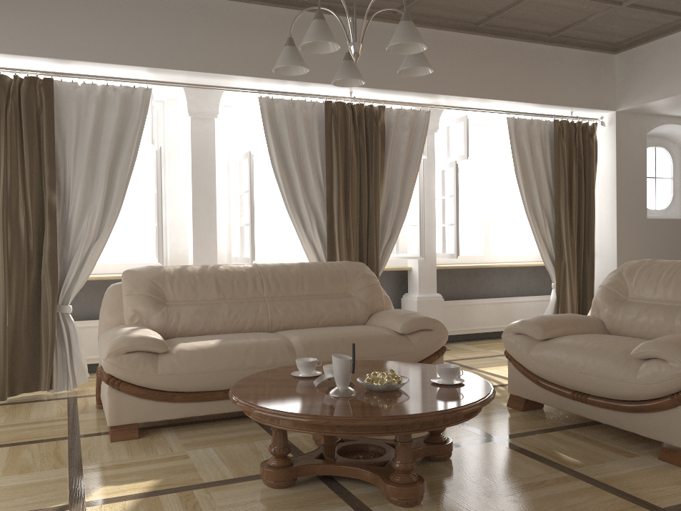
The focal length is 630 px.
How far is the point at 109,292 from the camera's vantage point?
406 centimetres

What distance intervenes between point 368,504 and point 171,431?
4.79ft

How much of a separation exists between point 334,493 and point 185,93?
3.60 meters

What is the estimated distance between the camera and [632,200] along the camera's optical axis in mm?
6376

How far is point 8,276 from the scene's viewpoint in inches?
167

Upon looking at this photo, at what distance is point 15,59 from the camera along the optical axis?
4258mm

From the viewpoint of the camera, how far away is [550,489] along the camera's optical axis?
2.60 metres

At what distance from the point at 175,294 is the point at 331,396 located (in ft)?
5.82

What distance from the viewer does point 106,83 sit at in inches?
179

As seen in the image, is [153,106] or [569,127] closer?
[153,106]

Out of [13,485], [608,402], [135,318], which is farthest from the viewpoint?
[135,318]

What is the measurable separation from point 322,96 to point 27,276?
8.53 feet

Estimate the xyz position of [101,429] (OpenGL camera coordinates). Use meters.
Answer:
(-1.34, -0.98, -3.52)

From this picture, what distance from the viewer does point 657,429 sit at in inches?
116

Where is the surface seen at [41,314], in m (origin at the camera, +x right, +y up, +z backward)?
(-2.07, -0.41, -4.37)

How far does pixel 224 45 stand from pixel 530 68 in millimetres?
2852

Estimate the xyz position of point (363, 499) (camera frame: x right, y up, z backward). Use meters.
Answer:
(0.09, -0.97, -2.51)

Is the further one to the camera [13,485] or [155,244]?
[155,244]

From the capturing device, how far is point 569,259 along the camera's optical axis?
6.07 m

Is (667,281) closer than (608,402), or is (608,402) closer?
(608,402)

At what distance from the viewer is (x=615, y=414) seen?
318cm

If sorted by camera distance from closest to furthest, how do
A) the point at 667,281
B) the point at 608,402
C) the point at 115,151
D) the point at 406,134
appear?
the point at 608,402
the point at 667,281
the point at 115,151
the point at 406,134

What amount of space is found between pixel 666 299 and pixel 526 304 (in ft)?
10.8
